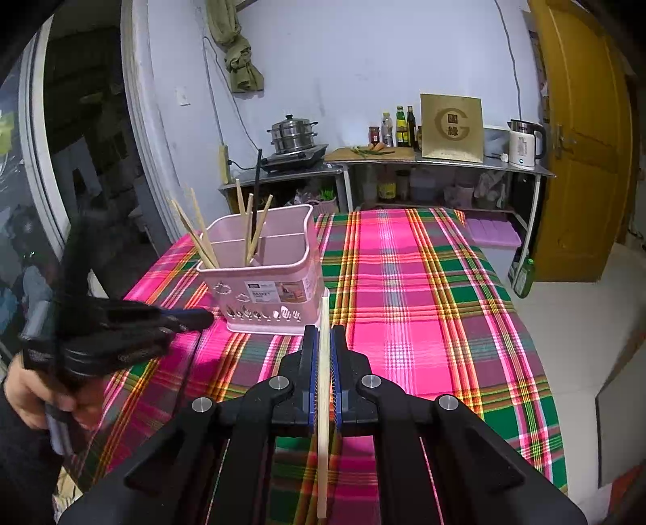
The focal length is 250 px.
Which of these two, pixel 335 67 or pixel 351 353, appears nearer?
pixel 351 353

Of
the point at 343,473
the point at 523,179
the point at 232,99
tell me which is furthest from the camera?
the point at 232,99

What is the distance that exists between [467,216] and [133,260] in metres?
3.190

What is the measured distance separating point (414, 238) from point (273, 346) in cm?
33.5

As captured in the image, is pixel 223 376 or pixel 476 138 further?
pixel 476 138

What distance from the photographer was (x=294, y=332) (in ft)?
1.047

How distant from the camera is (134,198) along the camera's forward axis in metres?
2.291

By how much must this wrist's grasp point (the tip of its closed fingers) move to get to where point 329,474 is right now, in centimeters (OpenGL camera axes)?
(0.6, -14.7, -3.8)

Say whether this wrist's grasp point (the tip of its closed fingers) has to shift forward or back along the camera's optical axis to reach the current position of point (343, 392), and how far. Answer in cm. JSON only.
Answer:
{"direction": "back", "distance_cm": 5.3}

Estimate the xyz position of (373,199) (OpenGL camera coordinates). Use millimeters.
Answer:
(322, 442, -1479)

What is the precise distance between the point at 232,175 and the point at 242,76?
2.349 ft

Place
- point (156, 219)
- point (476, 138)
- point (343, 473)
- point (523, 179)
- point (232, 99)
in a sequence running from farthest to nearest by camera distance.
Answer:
1. point (156, 219)
2. point (232, 99)
3. point (523, 179)
4. point (476, 138)
5. point (343, 473)

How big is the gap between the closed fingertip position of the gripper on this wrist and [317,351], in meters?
0.026

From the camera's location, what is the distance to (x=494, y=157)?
0.979 m

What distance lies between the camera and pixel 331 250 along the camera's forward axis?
0.480m

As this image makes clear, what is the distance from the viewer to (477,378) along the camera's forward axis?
212mm

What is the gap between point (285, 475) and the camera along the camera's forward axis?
170 millimetres

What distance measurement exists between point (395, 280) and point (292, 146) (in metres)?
1.155

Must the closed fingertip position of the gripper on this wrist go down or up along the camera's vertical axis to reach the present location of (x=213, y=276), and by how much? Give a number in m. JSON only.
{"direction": "up", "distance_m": 0.030}

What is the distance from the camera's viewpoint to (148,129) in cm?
85.9

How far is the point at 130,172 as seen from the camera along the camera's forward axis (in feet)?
6.938

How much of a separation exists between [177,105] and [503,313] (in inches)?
58.88

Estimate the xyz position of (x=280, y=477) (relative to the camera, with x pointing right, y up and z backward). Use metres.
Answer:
(-0.038, -0.192, -0.170)

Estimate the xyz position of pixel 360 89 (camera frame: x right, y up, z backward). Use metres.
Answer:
(0.237, 1.105, -1.206)

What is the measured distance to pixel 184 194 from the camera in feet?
3.656

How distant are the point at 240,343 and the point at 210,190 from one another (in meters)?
1.218
